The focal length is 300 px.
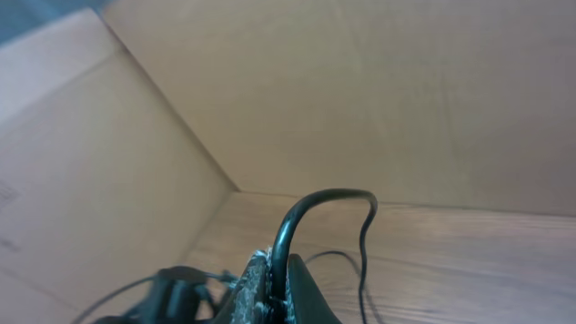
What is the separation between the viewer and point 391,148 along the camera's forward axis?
2.267ft

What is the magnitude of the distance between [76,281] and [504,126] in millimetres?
1156

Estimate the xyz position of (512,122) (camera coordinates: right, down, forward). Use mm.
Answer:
(395, -70, 516)

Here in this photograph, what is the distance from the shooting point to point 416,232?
0.73 m

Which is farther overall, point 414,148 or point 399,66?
point 414,148

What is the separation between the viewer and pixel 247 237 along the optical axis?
1.02m

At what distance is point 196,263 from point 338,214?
545 mm

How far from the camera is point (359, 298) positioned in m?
0.68

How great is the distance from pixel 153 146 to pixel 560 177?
1.12 metres

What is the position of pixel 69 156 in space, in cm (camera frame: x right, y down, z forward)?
(-65.3, -1.5, 86.7)

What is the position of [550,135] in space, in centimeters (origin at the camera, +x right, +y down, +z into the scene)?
(44.7, -4.6, 50.3)

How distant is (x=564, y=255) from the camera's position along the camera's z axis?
1.815 feet

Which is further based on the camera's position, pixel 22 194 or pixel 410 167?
pixel 22 194

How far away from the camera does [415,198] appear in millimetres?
778

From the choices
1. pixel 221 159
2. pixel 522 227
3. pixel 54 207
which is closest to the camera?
pixel 522 227

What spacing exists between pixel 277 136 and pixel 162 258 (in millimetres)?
632

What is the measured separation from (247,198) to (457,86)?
2.825ft

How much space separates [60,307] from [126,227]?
0.27m

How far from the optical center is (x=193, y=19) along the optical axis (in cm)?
69.1

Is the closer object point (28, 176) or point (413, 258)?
point (413, 258)

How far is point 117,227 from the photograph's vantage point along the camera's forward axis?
958 mm

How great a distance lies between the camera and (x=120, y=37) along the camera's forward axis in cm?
89.7

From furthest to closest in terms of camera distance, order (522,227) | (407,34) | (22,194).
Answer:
(22,194)
(522,227)
(407,34)
